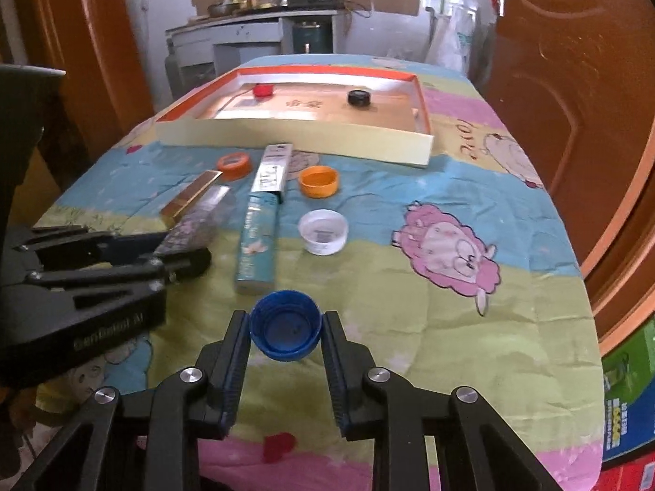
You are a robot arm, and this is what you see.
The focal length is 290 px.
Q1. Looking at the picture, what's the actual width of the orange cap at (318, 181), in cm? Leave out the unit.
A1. 3.1

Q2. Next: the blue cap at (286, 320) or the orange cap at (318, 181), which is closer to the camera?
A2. blue cap

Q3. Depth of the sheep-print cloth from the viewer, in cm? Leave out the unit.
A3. 16.0

